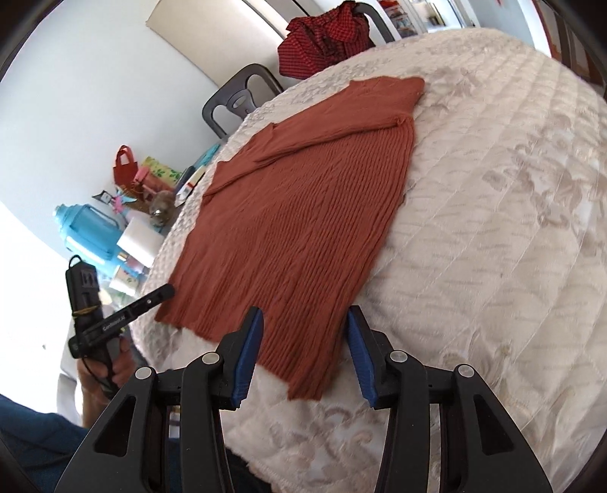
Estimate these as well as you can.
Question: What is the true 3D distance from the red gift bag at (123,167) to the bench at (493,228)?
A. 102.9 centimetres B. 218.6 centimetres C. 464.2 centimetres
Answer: A

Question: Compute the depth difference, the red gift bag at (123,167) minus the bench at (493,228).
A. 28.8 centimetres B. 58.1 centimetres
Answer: B

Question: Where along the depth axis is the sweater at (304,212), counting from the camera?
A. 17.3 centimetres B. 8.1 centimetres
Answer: A

